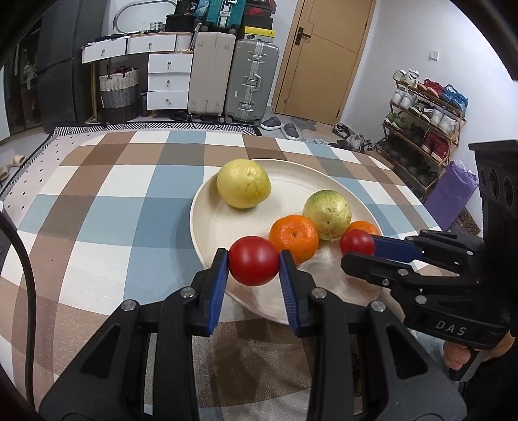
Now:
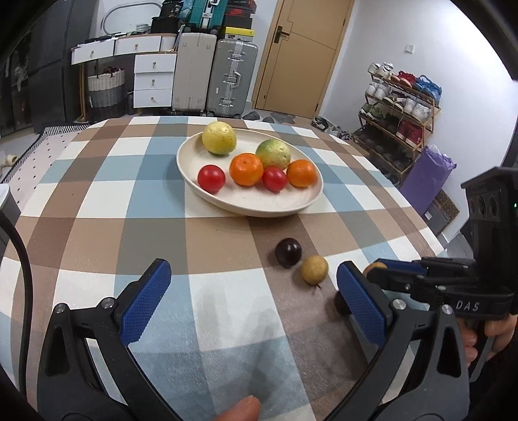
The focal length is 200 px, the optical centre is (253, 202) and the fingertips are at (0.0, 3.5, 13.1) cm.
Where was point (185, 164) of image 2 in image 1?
[201, 233]
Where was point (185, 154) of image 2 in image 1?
[199, 215]
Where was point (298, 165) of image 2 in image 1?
[360, 232]
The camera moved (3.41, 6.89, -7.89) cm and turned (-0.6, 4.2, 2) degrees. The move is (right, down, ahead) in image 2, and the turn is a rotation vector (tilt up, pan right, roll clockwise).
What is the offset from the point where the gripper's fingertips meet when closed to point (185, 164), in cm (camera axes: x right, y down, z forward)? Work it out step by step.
In image 1: (201, 233)
Lens distortion: small
With the camera's turn undone = (201, 233) rotated by (0.6, -4.2, -2) degrees = (186, 234)
Shift in y = 234 - 164 = 70 px
Pixels from centre = 234 - 202 = 32 px
Depth = (focal length * move down - pixels from centre * move ahead) / shift = (200 * 6.89 - 32 * (-7.89)) / 70 = (1378 - (-252.48)) / 70 = 1630.48 / 70 = 23.3 cm
Right of the camera ~ -8.4 cm
Down from the camera ~ -4.6 cm
From the fingertips = (right, down, depth) - fingertips = (-8.4, -4.6, 23.3) - (0.0, 3.5, 13.1) = (-8.4, -8.1, 10.2) cm
Is that point where the fingertips would close? no
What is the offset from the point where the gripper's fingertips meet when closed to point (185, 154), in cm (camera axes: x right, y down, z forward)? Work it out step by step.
In image 1: (199, 215)
Lens distortion: small
With the camera's turn undone = (199, 215) rotated by (0.6, -4.2, -2) degrees = (183, 215)
Shift in y = 215 - 154 = 61 px
Pixels from centre = 215 - 202 = 13 px
Depth = (focal length * move down - pixels from centre * move ahead) / shift = (200 * 6.89 - 13 * (-7.89)) / 61 = (1378 - (-102.57)) / 61 = 1480.57 / 61 = 24.3 cm
Right of the camera ~ -8.8 cm
Down from the camera ~ -6.2 cm
From the fingertips = (right, down, depth) - fingertips = (-8.8, -6.2, 24.3) - (0.0, 3.5, 13.1) = (-8.8, -9.7, 11.2) cm
Is that point where the fingertips would close? no
